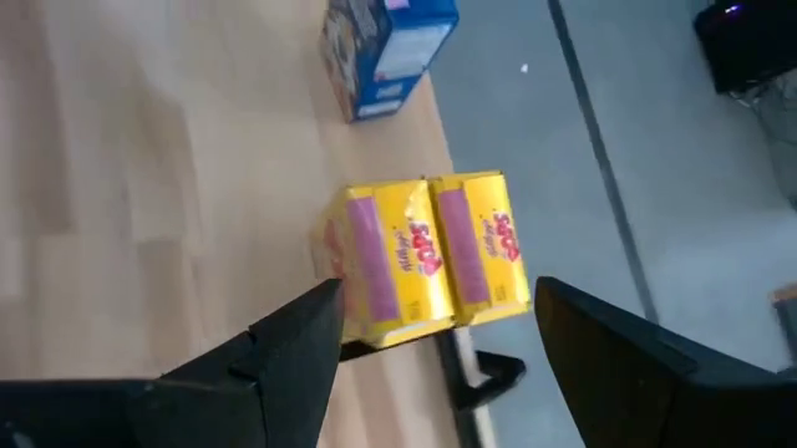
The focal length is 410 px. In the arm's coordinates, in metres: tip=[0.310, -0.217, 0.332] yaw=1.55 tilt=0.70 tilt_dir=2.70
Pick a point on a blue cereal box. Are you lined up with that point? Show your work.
Blue cereal box: at (382, 36)
Going straight down, the gripper lands at: (377, 308)
Error right in the image ≈ 0.001 m
Error up in the image ≈ 0.146 m
Image right, in the arm's axes = (cos(yaw), sin(yaw)) = (cos(1.55), sin(1.55)) = (0.021, 1.000)
Image up, in the arm's axes = (-sin(yaw), cos(yaw)) = (-1.000, 0.021)
Move = error right × image right + error up × image up = 0.001 × (0.021, 1.000) + 0.146 × (-1.000, 0.021) = (-0.146, 0.004) m
Target = tip + move = (0.310, -0.217) + (-0.146, 0.004) = (0.164, -0.213) m
Length of the move = √((-0.146)² + 0.004²) = 0.146 m
Lined up (within 0.02 m)? 0.146 ≥ 0.02, so no
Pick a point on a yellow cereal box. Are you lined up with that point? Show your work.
Yellow cereal box: at (471, 197)
Going straight down, the gripper lands at: (377, 308)
Error right in the image ≈ 0.044 m
Error up in the image ≈ 0.054 m
Image right, in the arm's axes = (cos(yaw), sin(yaw)) = (cos(1.55), sin(1.55)) = (0.021, 1.000)
Image up, in the arm's axes = (-sin(yaw), cos(yaw)) = (-1.000, 0.021)
Move = error right × image right + error up × image up = 0.044 × (0.021, 1.000) + 0.054 × (-1.000, 0.021) = (-0.053, 0.045) m
Target = tip + move = (0.310, -0.217) + (-0.053, 0.045) = (0.257, -0.172) m
Length of the move = √((-0.053)² + 0.045²) = 0.070 m
Lined up (within 0.02 m)? 0.070 ≥ 0.02, so no
